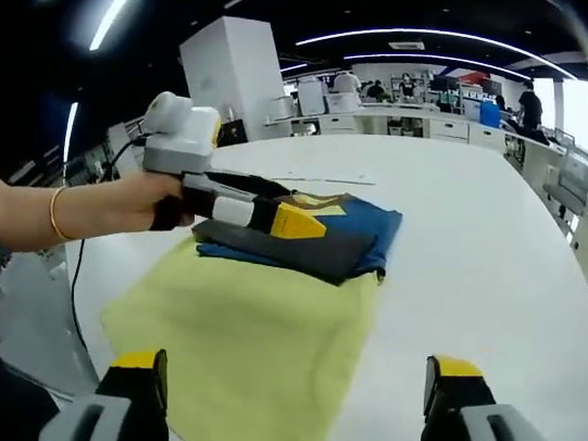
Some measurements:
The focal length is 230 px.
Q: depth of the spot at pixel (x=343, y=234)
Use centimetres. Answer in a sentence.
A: The spot at pixel (x=343, y=234) is at a depth of 31.8 cm.
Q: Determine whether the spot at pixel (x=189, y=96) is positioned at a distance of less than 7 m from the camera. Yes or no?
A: yes
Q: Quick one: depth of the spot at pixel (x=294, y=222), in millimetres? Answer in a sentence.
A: The z-distance from the camera to the spot at pixel (x=294, y=222) is 200 mm.
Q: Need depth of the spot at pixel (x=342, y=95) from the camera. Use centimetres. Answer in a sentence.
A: The distance between the lens and the spot at pixel (x=342, y=95) is 210.0 cm.
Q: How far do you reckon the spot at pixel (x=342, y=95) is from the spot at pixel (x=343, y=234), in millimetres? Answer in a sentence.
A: The estimated distance from the spot at pixel (x=343, y=234) to the spot at pixel (x=342, y=95) is 2271 mm.
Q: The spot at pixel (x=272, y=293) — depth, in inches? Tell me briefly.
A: The spot at pixel (x=272, y=293) sits 9.9 in from the camera.
